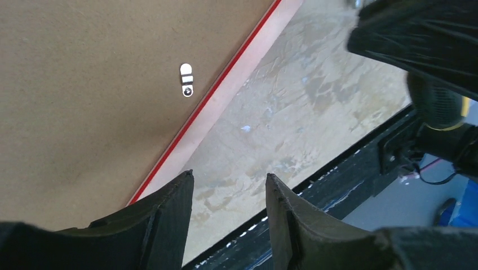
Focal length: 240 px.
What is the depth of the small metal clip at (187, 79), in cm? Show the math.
True size: about 2.3 cm
Opposite edges: (185, 63), (189, 96)
Apparent size = sqrt((189 - 185)^2 + (96 - 63)^2) = 33 px
Depth = focal length * true size / apparent size = 240 * 2.3 / 33 = 16.7 cm
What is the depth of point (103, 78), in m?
0.144
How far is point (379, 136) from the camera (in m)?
0.355
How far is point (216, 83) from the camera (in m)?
0.180
